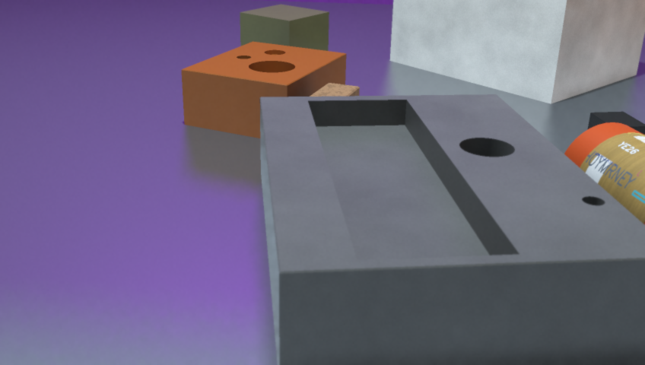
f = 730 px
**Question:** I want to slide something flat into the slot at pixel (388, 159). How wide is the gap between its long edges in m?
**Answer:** 0.053

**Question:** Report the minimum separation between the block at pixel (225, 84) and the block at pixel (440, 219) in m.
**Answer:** 0.046

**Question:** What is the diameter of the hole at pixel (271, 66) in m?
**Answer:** 0.030

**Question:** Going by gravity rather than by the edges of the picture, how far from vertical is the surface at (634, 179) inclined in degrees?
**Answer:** 41

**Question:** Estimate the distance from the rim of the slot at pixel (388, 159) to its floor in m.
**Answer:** 0.014

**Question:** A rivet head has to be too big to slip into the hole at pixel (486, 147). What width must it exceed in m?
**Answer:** 0.024

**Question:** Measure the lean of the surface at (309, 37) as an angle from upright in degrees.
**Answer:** 0

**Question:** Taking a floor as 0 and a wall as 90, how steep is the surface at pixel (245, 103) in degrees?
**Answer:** 90

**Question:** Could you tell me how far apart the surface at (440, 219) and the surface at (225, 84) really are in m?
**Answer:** 0.209

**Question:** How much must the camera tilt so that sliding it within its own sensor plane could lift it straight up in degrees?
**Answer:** 23

